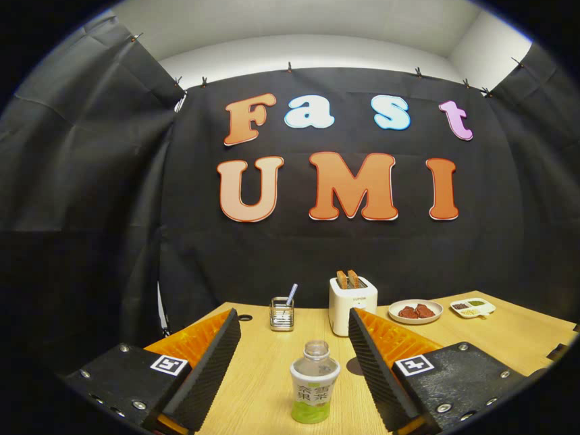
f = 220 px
Give the pixel coordinates of a plate. If it isn't there, say "none".

column 415, row 311

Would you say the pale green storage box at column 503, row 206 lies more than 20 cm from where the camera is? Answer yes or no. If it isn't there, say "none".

none

Do you have the small divided dish in sight? Answer yes or no.

Yes.

